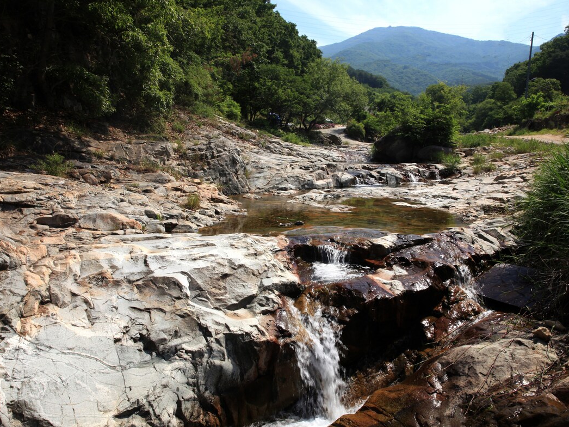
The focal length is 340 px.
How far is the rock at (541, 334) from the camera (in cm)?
391.0
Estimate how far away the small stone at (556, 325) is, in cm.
407.4
